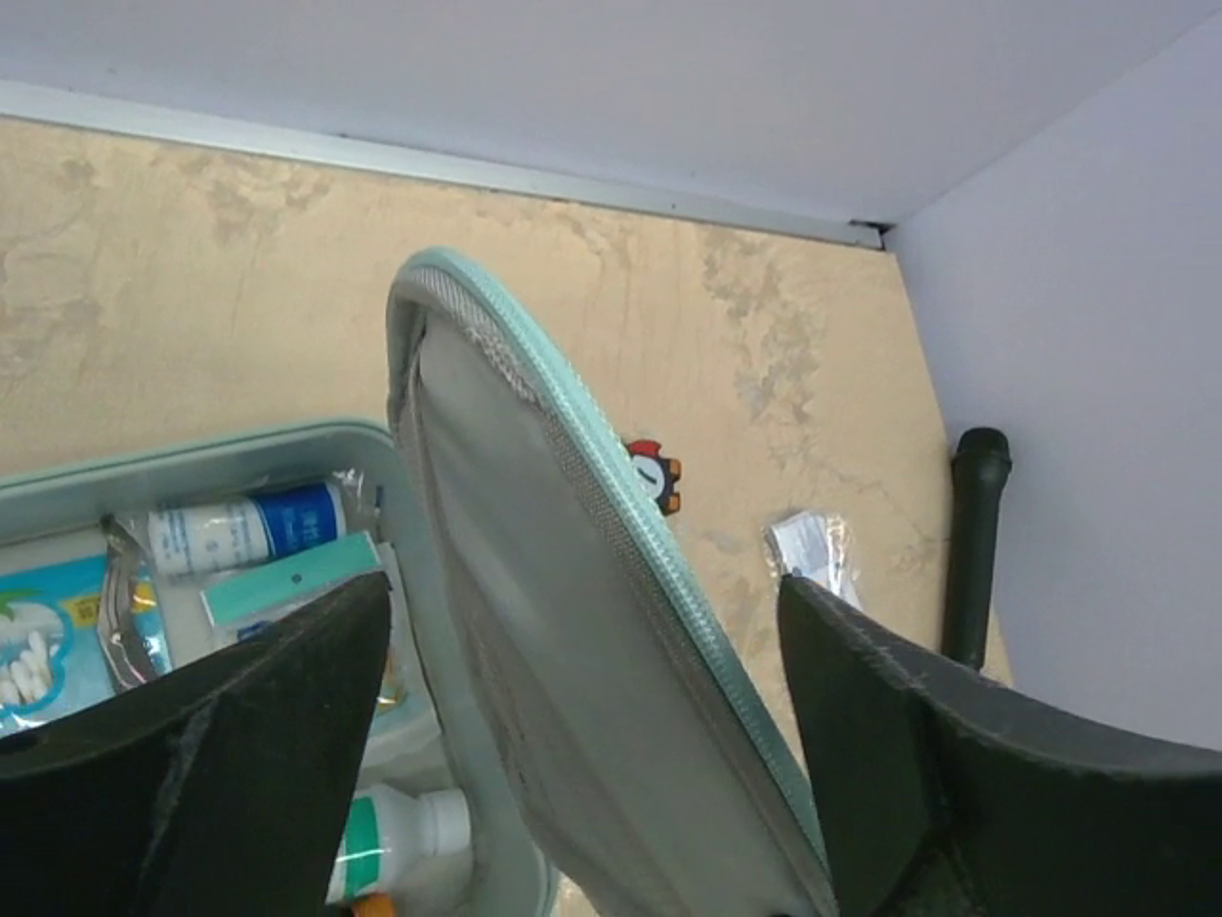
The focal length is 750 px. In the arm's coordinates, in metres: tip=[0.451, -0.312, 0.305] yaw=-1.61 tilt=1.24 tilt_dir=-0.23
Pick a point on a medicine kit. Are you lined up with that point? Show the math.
Medicine kit: at (575, 725)
Going straight down, the gripper lands at: (582, 587)
Gap right in the image ≈ 0.020 m
Gap up in the image ≈ -0.025 m
Image right, in the arm's axes = (cos(yaw), sin(yaw)) = (cos(-1.61), sin(-1.61)) = (-0.039, -0.999)
Image up, in the arm's axes = (-sin(yaw), cos(yaw)) = (0.999, -0.039)
Move = gap right · image right + gap up · image up = 0.020 · (-0.039, -0.999) + (-0.025) · (0.999, -0.039) = (-0.026, -0.019) m
Goal = tip + move = (0.451, -0.312) + (-0.026, -0.019) = (0.425, -0.331) m
Length of the move = √((-0.026)² + (-0.019)²) = 0.032 m
Lined up (within 0.02 m)? 0.032 ≥ 0.02, so no
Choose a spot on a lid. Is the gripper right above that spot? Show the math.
Lid: at (659, 784)
Going straight down, the gripper lands at: (582, 587)
Gap right in the image ≈ 0.027 m
Gap up in the image ≈ -0.037 m
Image right, in the arm's axes = (cos(yaw), sin(yaw)) = (cos(-1.61), sin(-1.61)) = (-0.039, -0.999)
Image up, in the arm's axes = (-sin(yaw), cos(yaw)) = (0.999, -0.039)
Move = gap right · image right + gap up · image up = 0.027 · (-0.039, -0.999) + (-0.037) · (0.999, -0.039) = (-0.038, -0.026) m
Goal = tip + move = (0.451, -0.312) + (-0.038, -0.026) = (0.413, -0.338) m
Length of the move = √((-0.038)² + (-0.026)²) = 0.046 m
Lined up (within 0.02 m)? 0.046 ≥ 0.02, so no
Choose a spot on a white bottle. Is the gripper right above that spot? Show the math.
White bottle: at (392, 831)
Going straight down, the gripper lands at: (582, 587)
Gap right in the image ≈ 0.026 m, after correcting for the viewing angle (in raw pixels, the point is left of the landing spot)
Gap up in the image ≈ -0.068 m
Image right, in the arm's axes = (cos(yaw), sin(yaw)) = (cos(-1.61), sin(-1.61)) = (-0.039, -0.999)
Image up, in the arm's axes = (-sin(yaw), cos(yaw)) = (0.999, -0.039)
Move = gap right · image right + gap up · image up = 0.026 · (-0.039, -0.999) + (-0.068) · (0.999, -0.039) = (-0.069, -0.023) m
Goal = tip + move = (0.451, -0.312) + (-0.069, -0.023) = (0.382, -0.335) m
Length of the move = √((-0.069)² + (-0.023)²) = 0.073 m
Lined up (within 0.02 m)? 0.073 ≥ 0.02, so no
